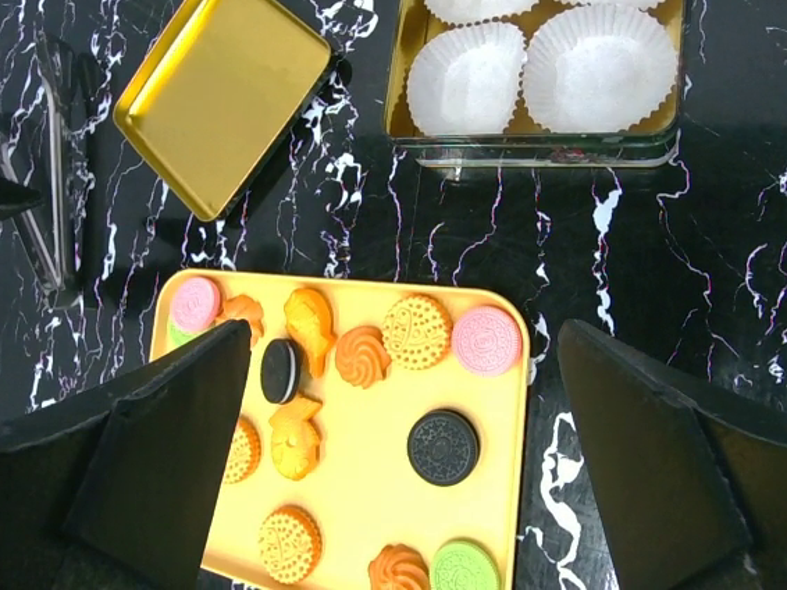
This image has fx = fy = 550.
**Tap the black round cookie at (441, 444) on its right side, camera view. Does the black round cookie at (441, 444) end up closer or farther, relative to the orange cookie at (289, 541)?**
closer

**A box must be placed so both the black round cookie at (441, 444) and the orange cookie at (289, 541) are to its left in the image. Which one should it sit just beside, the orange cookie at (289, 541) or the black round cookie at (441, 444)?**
the black round cookie

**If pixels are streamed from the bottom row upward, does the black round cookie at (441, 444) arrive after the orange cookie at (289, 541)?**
yes

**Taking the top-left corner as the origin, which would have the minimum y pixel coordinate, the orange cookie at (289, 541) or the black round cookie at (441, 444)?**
the black round cookie

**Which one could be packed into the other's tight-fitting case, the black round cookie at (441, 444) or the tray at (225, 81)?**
the black round cookie

